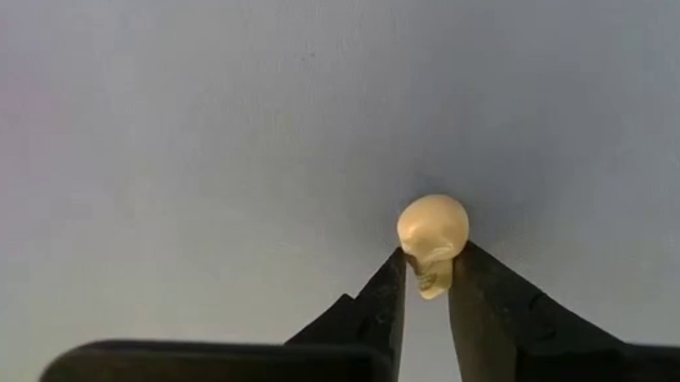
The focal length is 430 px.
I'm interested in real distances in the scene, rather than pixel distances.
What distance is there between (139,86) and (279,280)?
60mm

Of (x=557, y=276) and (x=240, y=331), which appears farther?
(x=240, y=331)

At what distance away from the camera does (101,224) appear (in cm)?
12.4

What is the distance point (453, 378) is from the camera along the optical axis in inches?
4.76

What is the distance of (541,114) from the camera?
9.0cm

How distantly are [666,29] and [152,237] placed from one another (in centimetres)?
13.1

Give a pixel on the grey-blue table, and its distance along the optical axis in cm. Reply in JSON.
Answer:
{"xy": [209, 116], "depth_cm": 10.5}

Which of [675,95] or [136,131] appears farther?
[136,131]

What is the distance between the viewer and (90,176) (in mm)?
118

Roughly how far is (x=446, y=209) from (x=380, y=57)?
0.120ft

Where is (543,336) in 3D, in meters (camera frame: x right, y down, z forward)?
(0.029, 0.021, 0.059)

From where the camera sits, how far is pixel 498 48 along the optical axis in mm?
87

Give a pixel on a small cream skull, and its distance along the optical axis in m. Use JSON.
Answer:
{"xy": [433, 238], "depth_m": 0.096}

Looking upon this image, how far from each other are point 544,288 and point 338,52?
77 mm

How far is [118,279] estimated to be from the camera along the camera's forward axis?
13.0 centimetres

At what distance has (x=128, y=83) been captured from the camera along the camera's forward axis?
0.106m

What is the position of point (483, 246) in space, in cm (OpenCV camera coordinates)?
(3.6, 1.4, 10.4)

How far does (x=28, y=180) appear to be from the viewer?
12.2cm

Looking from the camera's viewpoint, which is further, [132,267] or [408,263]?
[132,267]
